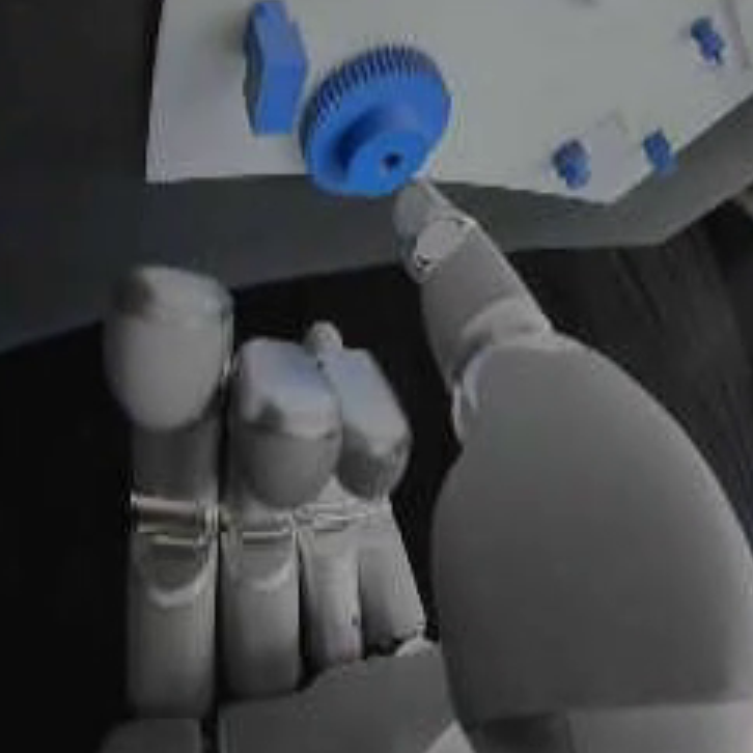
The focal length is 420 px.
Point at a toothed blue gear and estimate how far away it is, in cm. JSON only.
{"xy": [378, 119], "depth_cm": 13.4}
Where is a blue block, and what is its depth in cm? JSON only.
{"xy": [272, 48], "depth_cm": 8.6}
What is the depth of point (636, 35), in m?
0.157
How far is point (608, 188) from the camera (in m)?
0.332
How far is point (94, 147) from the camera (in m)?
0.105
